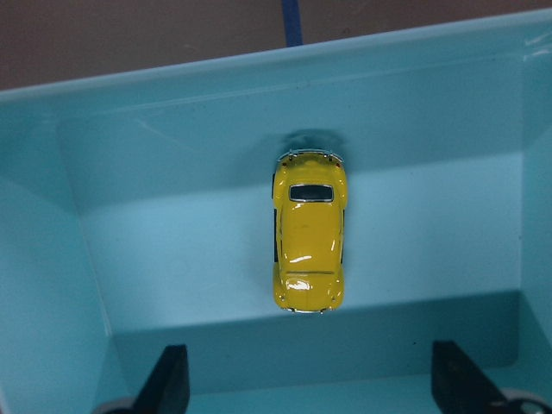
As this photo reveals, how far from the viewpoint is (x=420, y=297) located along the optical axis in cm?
27.7

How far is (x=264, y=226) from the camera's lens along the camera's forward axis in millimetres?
272

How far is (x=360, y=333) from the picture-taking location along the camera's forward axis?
0.941 ft

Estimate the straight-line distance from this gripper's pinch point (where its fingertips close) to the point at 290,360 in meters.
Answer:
0.15

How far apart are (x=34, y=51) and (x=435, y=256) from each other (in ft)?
0.97

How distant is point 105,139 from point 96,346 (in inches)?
5.65

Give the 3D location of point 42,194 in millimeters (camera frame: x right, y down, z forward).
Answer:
(-145, -9, 248)

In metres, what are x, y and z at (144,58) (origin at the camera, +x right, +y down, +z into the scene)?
(-0.083, -0.094, 0.251)

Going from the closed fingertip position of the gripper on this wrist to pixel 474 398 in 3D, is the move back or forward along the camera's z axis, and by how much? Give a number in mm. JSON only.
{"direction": "back", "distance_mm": 47}

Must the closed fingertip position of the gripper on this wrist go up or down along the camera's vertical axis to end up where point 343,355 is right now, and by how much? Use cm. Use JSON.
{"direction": "down", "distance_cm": 5.0}

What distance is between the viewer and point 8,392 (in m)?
0.20

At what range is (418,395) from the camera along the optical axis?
28.3cm

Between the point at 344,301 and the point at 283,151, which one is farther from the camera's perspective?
the point at 344,301

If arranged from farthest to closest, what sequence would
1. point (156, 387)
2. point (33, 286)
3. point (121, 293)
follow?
point (121, 293) → point (33, 286) → point (156, 387)

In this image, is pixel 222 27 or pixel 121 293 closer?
pixel 222 27

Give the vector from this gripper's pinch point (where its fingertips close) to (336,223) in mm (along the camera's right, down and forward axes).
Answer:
(23, -49, 76)

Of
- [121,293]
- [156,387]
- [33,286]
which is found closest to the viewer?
[156,387]

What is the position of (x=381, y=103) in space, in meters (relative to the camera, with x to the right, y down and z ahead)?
(0.064, -0.064, 0.246)

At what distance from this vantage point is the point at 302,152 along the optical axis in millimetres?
245

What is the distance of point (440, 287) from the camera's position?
0.901ft

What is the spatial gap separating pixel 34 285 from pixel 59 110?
108 mm

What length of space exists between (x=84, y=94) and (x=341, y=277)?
17.3cm

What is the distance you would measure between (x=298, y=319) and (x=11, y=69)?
0.837 ft

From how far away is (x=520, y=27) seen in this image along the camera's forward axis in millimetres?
156

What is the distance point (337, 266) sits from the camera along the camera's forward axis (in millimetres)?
245

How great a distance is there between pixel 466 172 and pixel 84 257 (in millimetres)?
262

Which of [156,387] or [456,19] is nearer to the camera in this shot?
[156,387]
